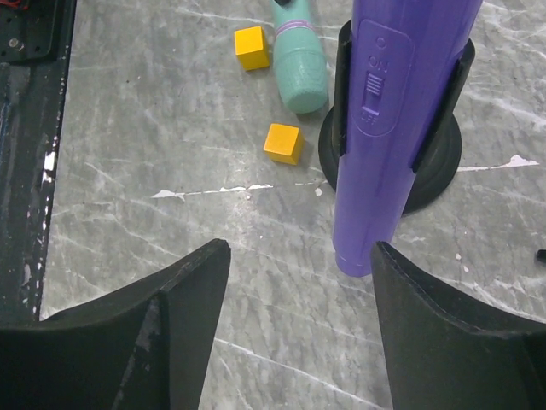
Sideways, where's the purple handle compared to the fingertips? right: 3.1 centimeters
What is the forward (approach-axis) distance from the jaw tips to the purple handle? 1.2 centimeters
